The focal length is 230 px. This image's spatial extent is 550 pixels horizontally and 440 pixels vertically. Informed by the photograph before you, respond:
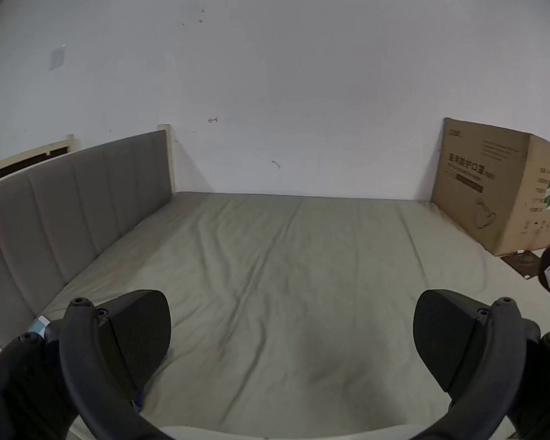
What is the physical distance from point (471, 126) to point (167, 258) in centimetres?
138.1

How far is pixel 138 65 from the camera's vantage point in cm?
94.2

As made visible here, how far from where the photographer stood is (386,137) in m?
1.037

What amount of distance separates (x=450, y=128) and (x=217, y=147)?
4.197ft

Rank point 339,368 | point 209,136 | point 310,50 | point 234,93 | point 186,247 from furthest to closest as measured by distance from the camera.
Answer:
1. point 209,136
2. point 234,93
3. point 310,50
4. point 186,247
5. point 339,368

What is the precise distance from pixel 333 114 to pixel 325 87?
0.476ft

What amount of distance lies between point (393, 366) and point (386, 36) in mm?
1315

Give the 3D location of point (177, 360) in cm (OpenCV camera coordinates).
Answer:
(-19.7, 28.8, 38.4)

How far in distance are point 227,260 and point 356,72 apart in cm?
101.7

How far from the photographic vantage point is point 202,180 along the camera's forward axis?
122.9cm

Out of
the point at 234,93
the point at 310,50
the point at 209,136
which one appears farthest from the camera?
the point at 209,136

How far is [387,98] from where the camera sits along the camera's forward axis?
942 millimetres

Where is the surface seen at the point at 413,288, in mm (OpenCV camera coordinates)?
(384, 207, 554)

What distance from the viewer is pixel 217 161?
1.173 metres

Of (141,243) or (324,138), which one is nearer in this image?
(141,243)

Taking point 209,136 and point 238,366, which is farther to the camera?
point 209,136

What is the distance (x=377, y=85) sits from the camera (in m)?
0.918

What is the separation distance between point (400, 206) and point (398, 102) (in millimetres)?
549

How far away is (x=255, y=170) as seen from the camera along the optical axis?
1178mm

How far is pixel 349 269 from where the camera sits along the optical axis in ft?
2.148

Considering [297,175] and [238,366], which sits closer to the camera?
[238,366]

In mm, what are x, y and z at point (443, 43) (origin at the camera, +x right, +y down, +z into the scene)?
(900, -919, 726)

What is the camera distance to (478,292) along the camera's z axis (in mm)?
483
